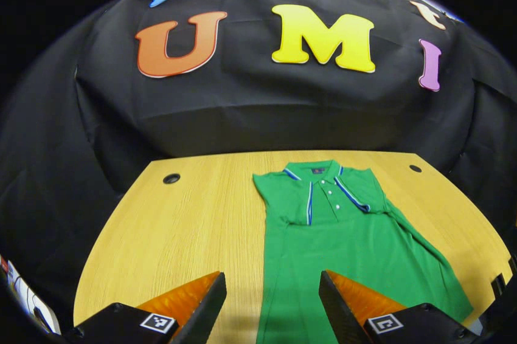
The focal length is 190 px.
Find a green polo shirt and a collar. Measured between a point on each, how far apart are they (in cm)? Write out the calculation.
Green polo shirt: at (340, 230), depth ≈ 34.0 cm
Collar: at (296, 169), depth ≈ 51.9 cm
Offset across the image ≈ 16.8 cm
Depth offset = 51.9 - 34.0 = 17.9 cm
Straight-line distance = √(offset across the image² + depth offset²) = √(16.8² + 17.9²) = 24.5 cm
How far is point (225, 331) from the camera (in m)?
0.19
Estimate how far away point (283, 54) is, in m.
0.42
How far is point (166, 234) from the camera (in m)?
0.32
